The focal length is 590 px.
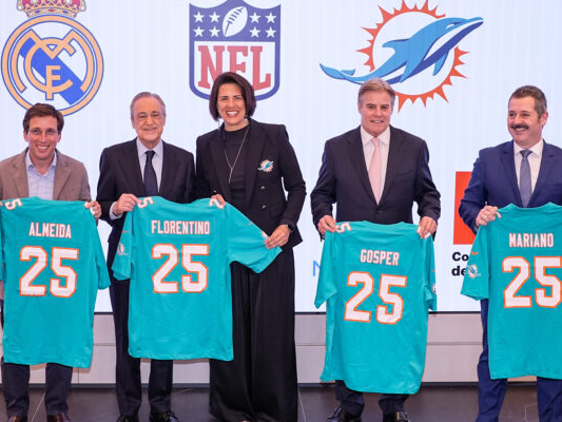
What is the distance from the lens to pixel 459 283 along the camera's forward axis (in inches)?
163

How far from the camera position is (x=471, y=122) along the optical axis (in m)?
4.06

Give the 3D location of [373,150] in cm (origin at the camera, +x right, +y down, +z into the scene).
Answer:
(51, -34, 327)

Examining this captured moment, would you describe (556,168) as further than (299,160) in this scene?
No

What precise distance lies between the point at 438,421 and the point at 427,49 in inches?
95.0

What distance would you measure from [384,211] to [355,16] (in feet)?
4.97

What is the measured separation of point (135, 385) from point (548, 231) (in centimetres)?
238

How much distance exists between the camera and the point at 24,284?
10.2ft

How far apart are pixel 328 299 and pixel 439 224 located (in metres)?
1.34

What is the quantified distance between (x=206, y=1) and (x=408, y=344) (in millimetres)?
2515

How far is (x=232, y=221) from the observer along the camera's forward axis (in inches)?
123

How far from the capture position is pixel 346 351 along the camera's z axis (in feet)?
10.3

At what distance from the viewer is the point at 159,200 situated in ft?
10.2

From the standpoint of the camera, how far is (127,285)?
322cm

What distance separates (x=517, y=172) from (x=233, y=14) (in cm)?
205

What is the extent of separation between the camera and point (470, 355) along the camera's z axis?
4.21m

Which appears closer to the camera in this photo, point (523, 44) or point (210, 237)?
point (210, 237)

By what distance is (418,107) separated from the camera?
4.03 meters

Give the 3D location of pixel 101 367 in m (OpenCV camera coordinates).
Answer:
(-1.26, 1.10, 4.10)

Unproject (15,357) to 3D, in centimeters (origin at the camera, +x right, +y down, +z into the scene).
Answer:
(-143, 79, 313)

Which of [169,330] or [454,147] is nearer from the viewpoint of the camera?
[169,330]
